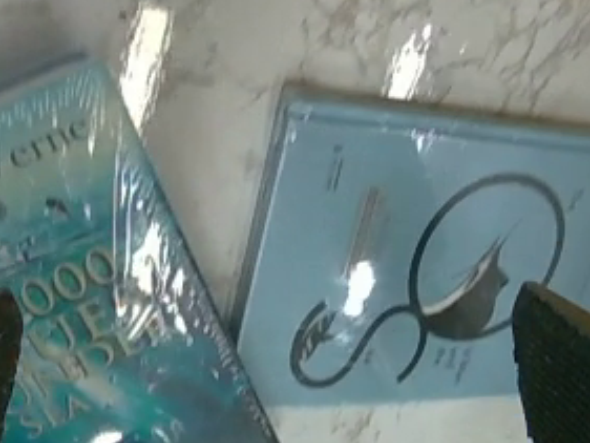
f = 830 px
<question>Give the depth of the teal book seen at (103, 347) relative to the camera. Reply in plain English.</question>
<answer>The teal book seen at (103, 347) appears at a camera distance of 12.1 inches.</answer>
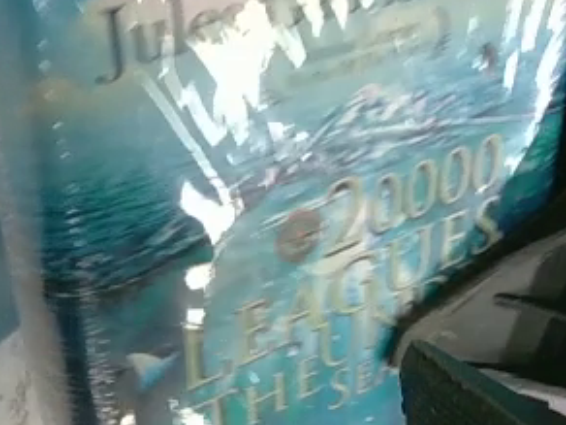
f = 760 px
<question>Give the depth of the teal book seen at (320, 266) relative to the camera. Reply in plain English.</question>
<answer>The teal book seen at (320, 266) appears at a camera distance of 7.2 inches.</answer>
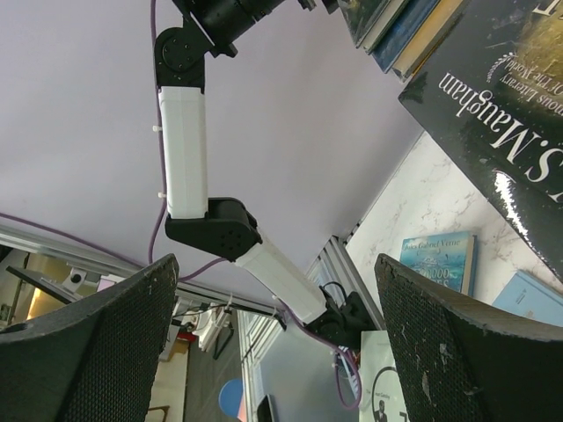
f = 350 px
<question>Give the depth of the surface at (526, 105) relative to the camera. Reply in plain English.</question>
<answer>The surface at (526, 105) appears at a camera distance of 4.2 inches.</answer>
